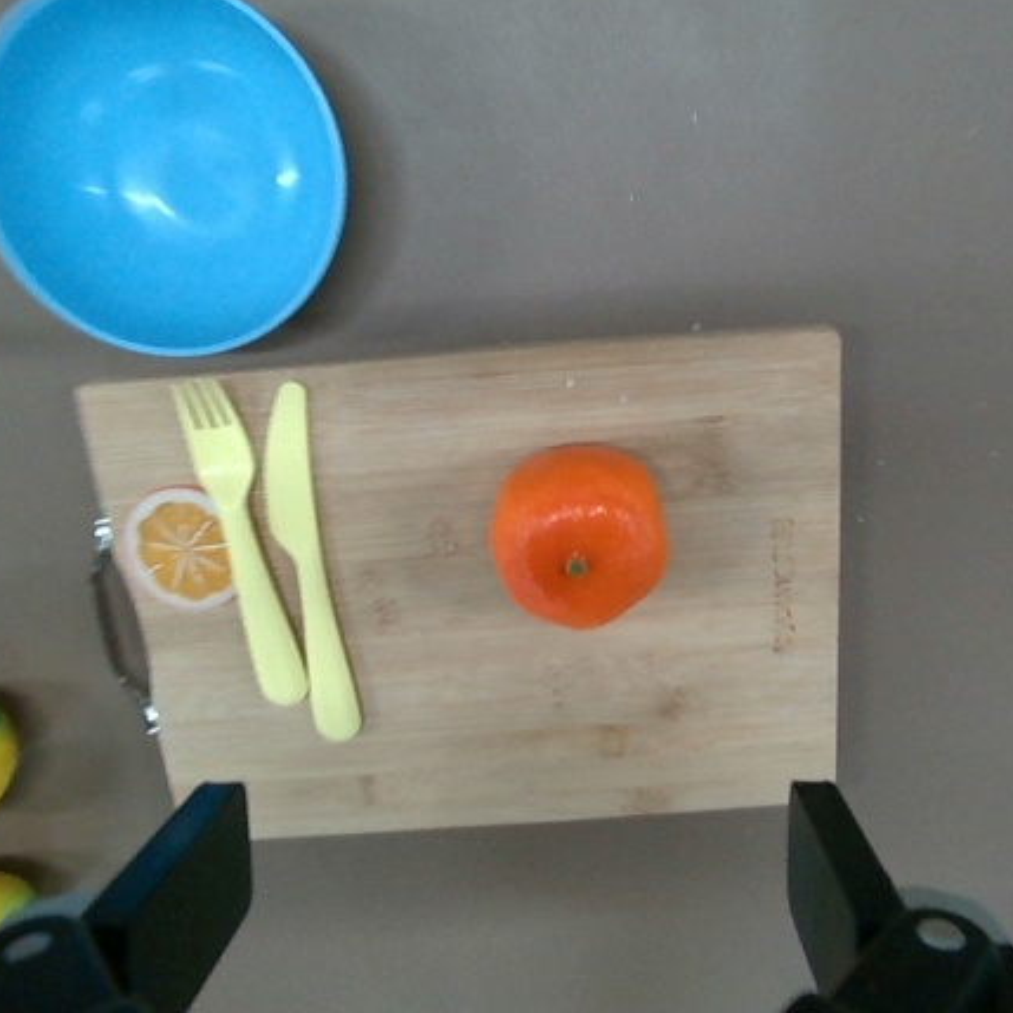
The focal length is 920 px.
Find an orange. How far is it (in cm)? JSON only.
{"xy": [579, 523], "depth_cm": 35.4}
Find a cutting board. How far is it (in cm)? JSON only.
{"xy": [695, 704], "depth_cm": 44.0}
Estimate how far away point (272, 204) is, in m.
0.368
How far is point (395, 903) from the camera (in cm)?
48.8
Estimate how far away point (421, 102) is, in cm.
37.4
